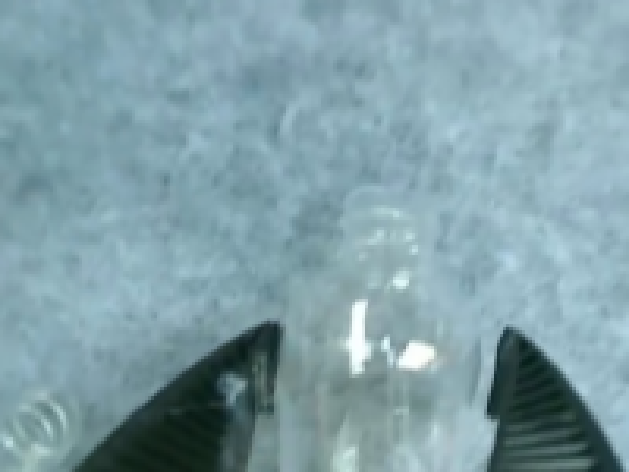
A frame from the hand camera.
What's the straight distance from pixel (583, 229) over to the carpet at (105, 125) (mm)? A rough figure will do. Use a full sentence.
Pixel (583, 229) and the carpet at (105, 125) sit about 108 millimetres from each other.

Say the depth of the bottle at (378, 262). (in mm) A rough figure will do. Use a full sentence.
Relative to the camera, the bottle at (378, 262) sits at a depth of 127 millimetres.

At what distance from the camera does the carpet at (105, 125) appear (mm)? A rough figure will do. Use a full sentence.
Looking through the camera, the carpet at (105, 125) is about 122 millimetres away.

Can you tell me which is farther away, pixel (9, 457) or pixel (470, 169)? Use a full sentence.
From the camera's viewpoint, the farther of pixel (9, 457) and pixel (470, 169) is pixel (9, 457).

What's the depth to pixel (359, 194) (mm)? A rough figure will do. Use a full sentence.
Relative to the camera, pixel (359, 194) sits at a depth of 125 millimetres.

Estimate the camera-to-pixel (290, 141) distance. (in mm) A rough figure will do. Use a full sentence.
Looking through the camera, pixel (290, 141) is about 121 millimetres away.

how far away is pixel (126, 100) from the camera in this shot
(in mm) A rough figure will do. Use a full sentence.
Measured from the camera, pixel (126, 100) is 119 millimetres away.

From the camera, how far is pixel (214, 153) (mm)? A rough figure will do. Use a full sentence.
From where the picture was taken, pixel (214, 153) is about 123 millimetres away.

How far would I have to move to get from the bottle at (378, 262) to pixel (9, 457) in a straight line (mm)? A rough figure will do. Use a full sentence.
The actual distance between the bottle at (378, 262) and pixel (9, 457) is close to 120 millimetres.

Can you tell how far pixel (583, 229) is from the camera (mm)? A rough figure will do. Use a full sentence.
From the lens, pixel (583, 229) is about 125 millimetres away.

